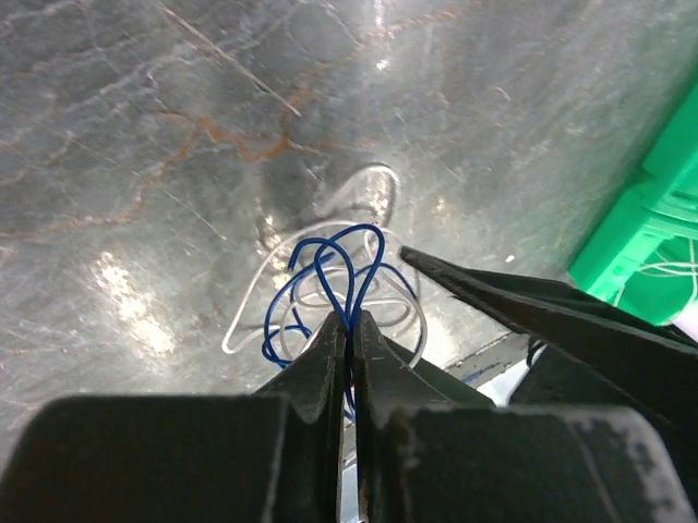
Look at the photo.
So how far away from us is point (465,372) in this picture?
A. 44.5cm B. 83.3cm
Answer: A.
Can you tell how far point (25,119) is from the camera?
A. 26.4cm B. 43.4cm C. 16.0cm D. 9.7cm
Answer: D.
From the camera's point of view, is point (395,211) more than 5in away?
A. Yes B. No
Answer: A.
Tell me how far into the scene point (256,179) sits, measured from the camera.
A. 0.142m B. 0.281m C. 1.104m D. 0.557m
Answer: A.
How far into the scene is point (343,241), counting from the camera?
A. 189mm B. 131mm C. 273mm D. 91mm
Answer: A.
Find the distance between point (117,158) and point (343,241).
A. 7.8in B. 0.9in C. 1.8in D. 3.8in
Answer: D.
